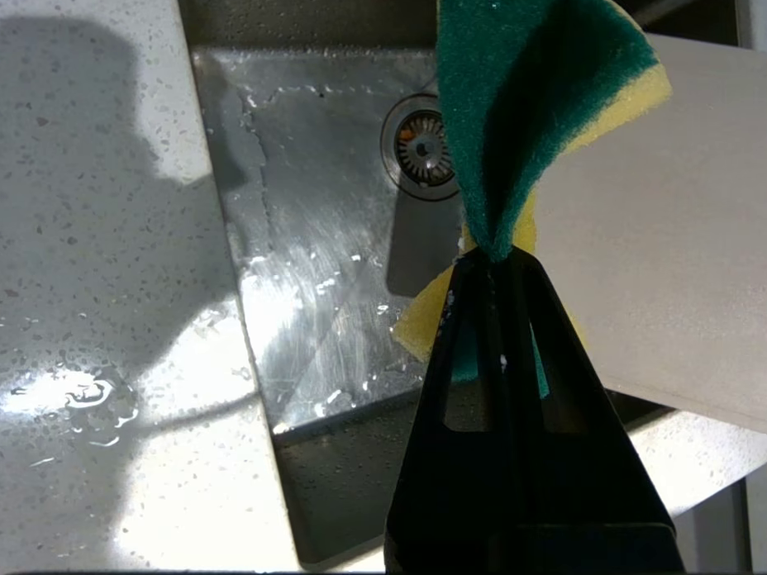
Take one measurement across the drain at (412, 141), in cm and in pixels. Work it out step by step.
True size ≈ 11.4 cm
Edges: (402, 100), (427, 200)
Size in pixels = √((427 − 402)² + (200 − 100)²) = 103 px
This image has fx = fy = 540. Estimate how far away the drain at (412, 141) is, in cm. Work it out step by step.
Distance = focal length × true size / size in pixels = 540 × 11.4 / 103 = 59.8 cm
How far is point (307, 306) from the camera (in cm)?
54.8
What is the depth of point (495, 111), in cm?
12.4
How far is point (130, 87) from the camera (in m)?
0.284
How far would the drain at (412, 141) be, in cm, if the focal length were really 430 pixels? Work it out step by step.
Distance = focal length × true size / size in pixels = 430 × 11.4 / 103 = 47.6 cm
